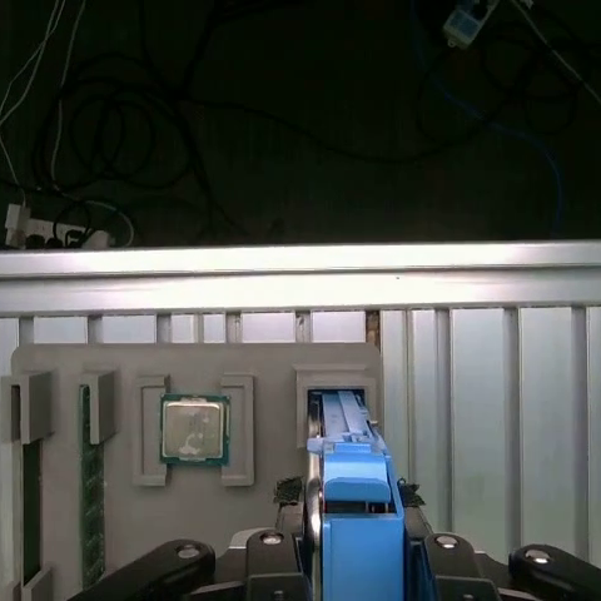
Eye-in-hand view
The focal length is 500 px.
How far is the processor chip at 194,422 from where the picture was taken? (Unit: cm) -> 25.9 centimeters.
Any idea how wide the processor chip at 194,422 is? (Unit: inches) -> 1.4 inches.
